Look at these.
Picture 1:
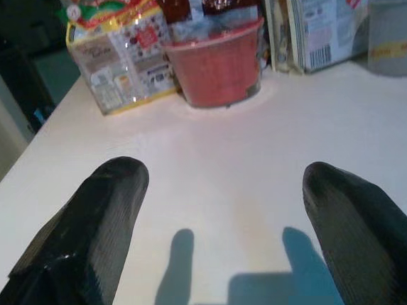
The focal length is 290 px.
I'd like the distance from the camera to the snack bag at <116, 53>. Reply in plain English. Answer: 40.4 centimetres or so.
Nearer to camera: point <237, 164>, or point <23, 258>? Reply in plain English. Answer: Going with point <23, 258>.
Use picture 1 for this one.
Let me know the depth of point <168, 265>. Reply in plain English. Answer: Its depth is about 17.5 centimetres.
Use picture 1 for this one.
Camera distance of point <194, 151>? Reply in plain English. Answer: Point <194, 151> sits about 28.7 centimetres away.
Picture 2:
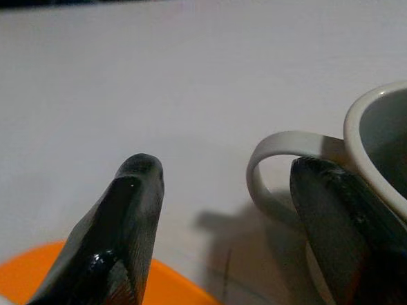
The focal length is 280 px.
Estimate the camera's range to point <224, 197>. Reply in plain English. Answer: About 17.2 centimetres.
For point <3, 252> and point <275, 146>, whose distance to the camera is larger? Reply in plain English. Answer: Point <3, 252>, I'd say.
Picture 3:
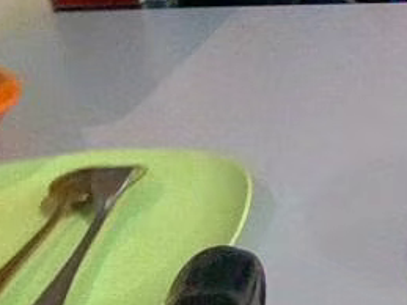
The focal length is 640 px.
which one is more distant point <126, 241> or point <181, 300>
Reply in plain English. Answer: Point <126, 241> is farther.
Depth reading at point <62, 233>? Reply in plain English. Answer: Around 39.2 centimetres.
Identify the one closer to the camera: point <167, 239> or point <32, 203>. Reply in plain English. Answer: It looks like point <167, 239> is nearer.
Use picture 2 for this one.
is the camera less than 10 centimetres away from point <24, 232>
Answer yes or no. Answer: no
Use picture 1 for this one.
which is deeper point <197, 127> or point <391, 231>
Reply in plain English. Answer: Probably point <197, 127>.
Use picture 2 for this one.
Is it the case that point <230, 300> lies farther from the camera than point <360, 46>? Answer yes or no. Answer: no
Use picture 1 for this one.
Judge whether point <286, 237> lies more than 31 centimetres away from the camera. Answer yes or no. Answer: no
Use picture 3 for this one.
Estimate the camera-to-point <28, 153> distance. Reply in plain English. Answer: Point <28, 153> sits about 52.4 centimetres away.
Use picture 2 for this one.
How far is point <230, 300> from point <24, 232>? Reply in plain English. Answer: Looks like 12.6 centimetres.
